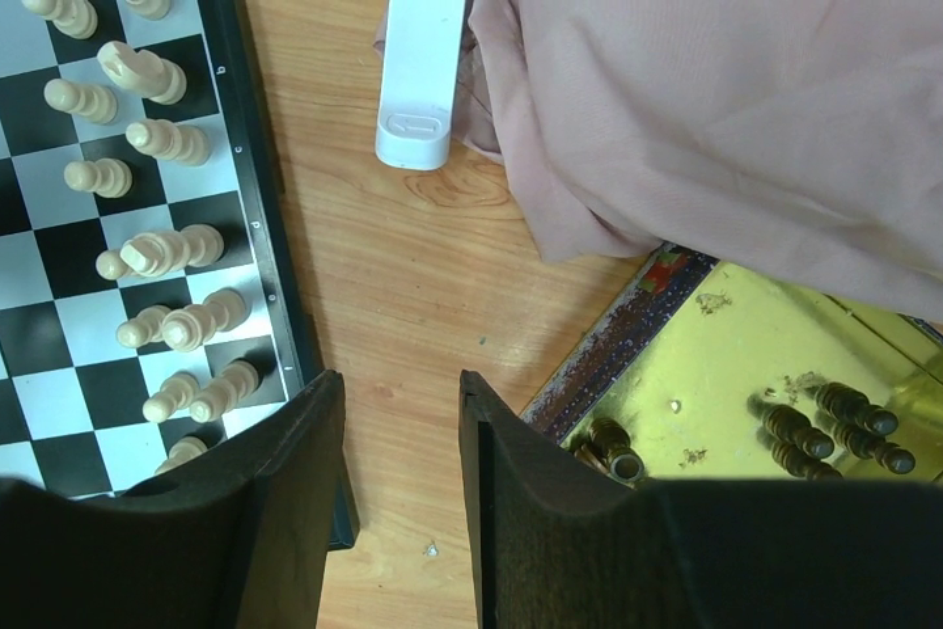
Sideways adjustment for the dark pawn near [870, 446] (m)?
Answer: Right: 0.199 meters
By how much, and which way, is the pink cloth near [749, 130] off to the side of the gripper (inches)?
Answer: Right: 3.5 inches
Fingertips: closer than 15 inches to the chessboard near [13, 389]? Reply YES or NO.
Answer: YES
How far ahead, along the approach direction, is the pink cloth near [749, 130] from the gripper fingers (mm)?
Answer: 45 millimeters
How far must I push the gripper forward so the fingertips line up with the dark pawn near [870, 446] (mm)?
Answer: 30 millimeters
